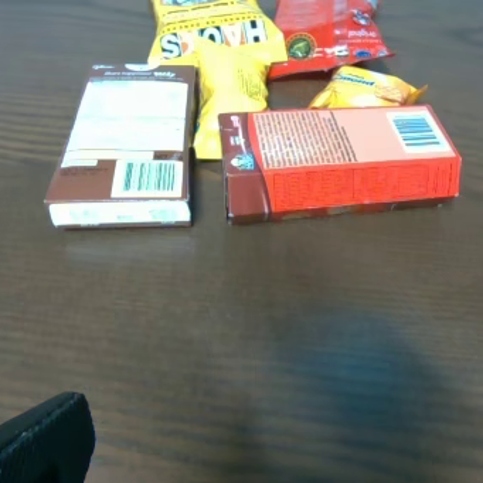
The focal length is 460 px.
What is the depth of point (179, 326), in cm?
23.5
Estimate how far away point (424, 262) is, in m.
0.274
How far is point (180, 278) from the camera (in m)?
0.254
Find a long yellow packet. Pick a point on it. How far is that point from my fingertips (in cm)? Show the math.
Where the fingertips would meet: at (295, 418), depth ≈ 9.5 cm
Long yellow packet: at (228, 21), depth ≈ 38.1 cm
Forward = object depth - fingertip depth = 38.1 - 9.5 = 28.6 cm
Right of the fingertips ≈ -5.8 cm
Down from the fingertips ≈ -22.8 cm
Total distance = sqrt(forward^2 + right^2 + down^2) = sqrt(28.6^2 + (-5.8)^2 + (-22.8)^2) = 37.0 cm
